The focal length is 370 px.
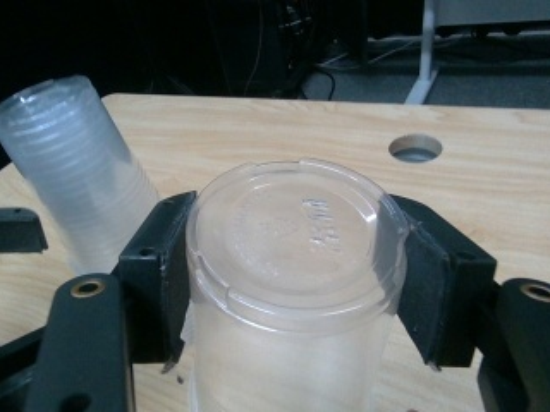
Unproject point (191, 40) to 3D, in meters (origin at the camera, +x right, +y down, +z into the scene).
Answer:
(-0.348, -0.691, 1.532)

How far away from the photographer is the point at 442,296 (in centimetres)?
7.4

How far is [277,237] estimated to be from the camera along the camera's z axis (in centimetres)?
8.2

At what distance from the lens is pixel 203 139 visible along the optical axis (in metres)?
0.48

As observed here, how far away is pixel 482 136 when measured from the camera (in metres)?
0.38

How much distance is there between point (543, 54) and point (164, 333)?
6.705 ft

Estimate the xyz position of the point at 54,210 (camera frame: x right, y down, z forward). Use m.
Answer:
(-0.112, 0.002, 0.182)

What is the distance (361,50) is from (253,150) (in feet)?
4.70

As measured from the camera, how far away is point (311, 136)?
436 millimetres

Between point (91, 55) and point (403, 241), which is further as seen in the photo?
point (91, 55)

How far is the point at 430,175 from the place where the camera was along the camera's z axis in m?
0.35

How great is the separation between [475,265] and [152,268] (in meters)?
0.06

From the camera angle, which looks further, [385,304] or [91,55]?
[91,55]

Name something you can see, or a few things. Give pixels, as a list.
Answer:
- single clear cup [291,232]

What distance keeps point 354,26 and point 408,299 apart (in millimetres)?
1812

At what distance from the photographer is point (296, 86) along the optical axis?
1.81 meters

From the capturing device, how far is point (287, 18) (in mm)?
1708

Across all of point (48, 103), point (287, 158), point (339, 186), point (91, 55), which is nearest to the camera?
point (339, 186)
